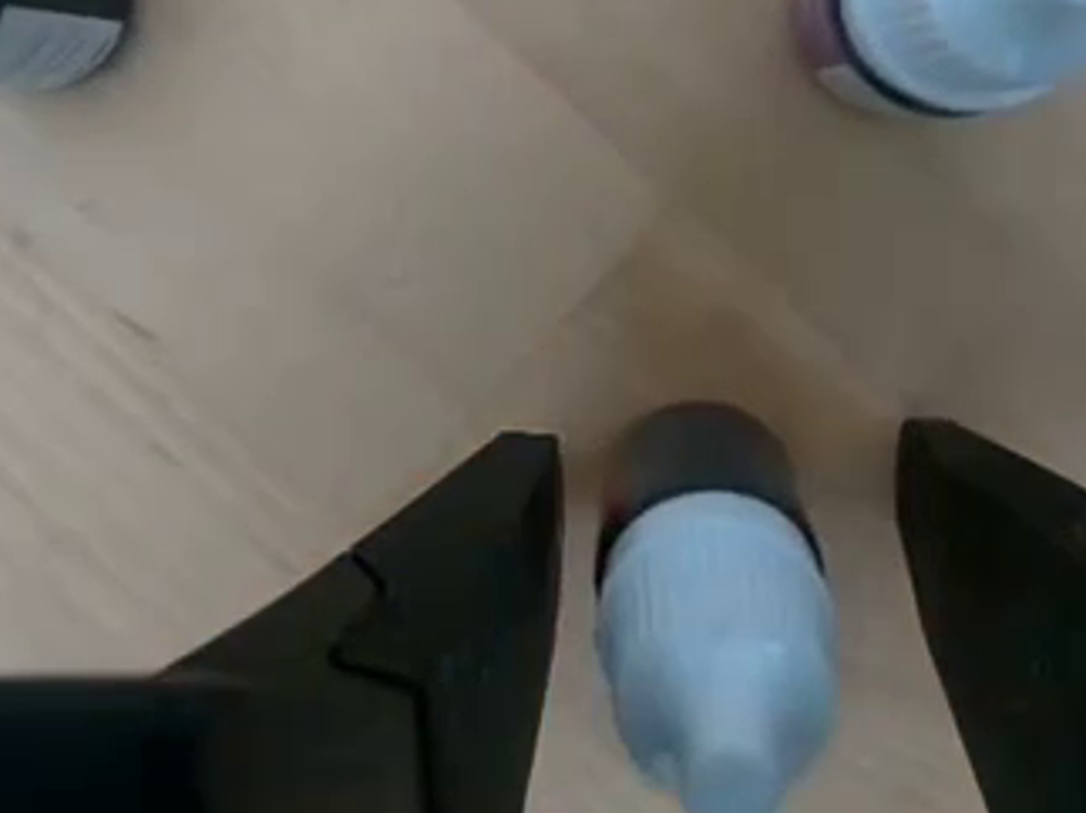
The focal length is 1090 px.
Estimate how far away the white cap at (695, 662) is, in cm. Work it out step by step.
True span ≈ 1.5 cm
Opposite edges: (604, 667), (832, 656)
Apparent span = √((832 - 604)² + (667 - 656)²) = 228 px
Distance = focal length · true span / apparent span = 1090 · 1.5 / 228 = 7.2 cm
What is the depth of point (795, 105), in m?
0.104
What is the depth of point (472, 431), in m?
0.109
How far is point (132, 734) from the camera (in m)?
0.035
